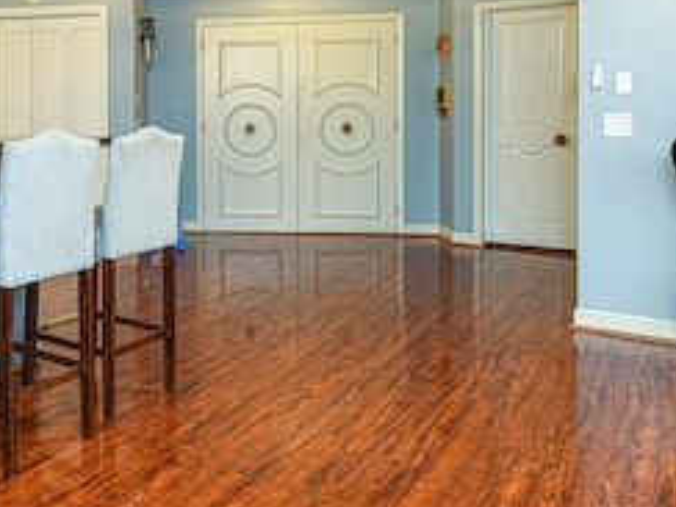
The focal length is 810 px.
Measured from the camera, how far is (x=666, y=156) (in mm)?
4418

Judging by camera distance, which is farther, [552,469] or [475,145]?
[475,145]

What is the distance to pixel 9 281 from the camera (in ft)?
8.03

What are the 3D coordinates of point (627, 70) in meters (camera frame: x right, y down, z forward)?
(1.37, -0.94, 4.41)

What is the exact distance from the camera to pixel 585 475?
9.67 ft

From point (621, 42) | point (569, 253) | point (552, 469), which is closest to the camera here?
point (552, 469)

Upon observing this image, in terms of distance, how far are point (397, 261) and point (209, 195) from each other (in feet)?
6.71

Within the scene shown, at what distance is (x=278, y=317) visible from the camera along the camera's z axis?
460cm

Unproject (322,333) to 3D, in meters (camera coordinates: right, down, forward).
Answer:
(-0.11, 0.39, 4.32)

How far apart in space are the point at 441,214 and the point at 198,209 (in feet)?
7.14

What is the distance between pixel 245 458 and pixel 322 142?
5101mm

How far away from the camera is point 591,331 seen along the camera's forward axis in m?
4.67

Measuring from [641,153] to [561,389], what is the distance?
54.7 inches

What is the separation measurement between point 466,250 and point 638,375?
318 centimetres

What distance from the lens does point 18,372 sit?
128 inches

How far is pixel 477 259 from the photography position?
6.75 metres

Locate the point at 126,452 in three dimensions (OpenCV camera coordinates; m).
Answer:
(-0.72, 0.67, 2.75)

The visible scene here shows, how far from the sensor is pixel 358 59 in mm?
7496

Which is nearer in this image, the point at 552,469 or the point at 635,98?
the point at 552,469

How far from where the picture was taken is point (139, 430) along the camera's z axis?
2931mm

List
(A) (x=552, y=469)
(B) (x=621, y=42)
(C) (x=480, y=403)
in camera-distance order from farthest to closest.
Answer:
(B) (x=621, y=42), (C) (x=480, y=403), (A) (x=552, y=469)

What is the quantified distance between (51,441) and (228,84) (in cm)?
519

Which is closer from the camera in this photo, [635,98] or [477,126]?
[635,98]
